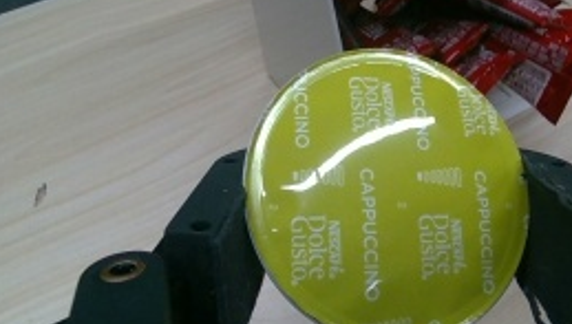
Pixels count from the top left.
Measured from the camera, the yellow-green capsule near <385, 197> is 8.1 centimetres away.
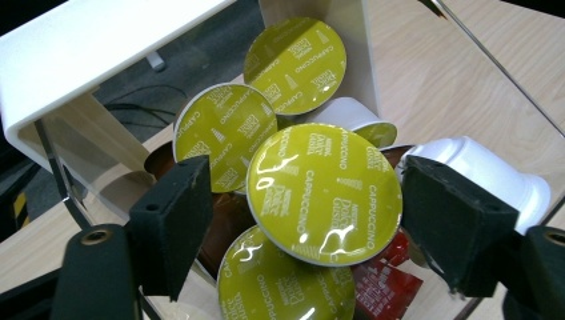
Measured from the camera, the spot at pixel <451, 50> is 40.5 centimetres away.
